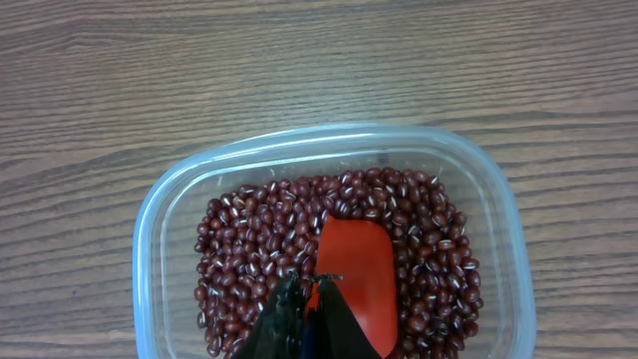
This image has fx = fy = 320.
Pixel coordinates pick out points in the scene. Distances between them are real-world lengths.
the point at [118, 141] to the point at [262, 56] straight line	11 cm.
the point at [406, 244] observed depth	15 cm.
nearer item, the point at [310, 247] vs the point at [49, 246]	The point at [310, 247].
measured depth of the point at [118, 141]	22 cm.
